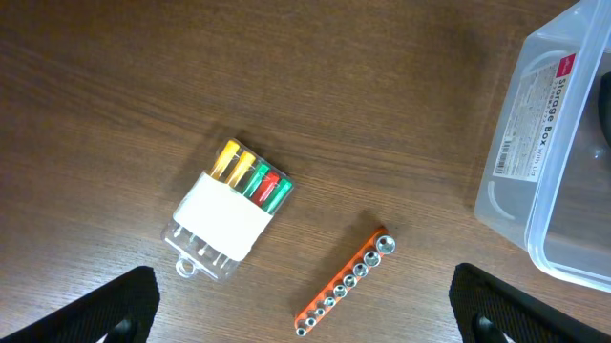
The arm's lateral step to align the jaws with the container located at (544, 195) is 13.4 centimeters right.
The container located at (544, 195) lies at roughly 17.2 centimeters from the camera.
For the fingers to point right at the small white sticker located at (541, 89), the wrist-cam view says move up.
